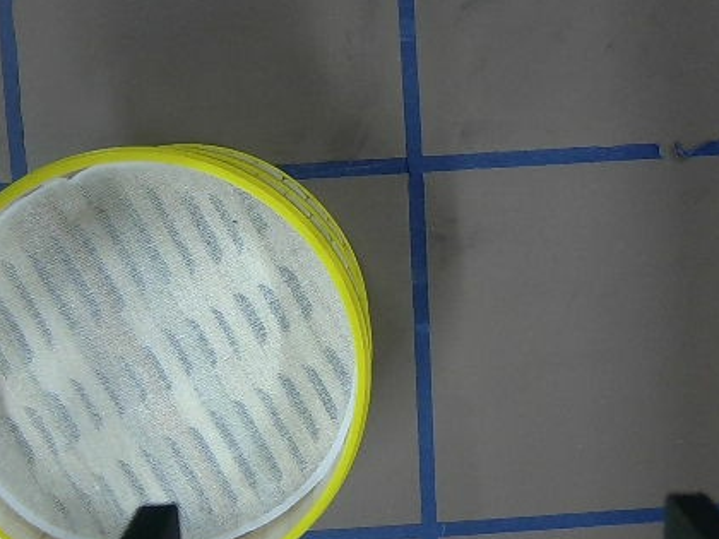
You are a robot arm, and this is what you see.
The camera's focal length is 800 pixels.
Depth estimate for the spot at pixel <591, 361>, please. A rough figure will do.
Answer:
approx. 0.52 meters
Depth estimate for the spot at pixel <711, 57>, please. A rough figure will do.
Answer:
approx. 0.49 meters
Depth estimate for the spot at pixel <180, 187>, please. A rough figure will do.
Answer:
approx. 0.41 meters
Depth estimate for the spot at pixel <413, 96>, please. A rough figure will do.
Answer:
approx. 0.49 meters
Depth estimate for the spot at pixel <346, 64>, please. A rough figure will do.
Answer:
approx. 0.48 meters
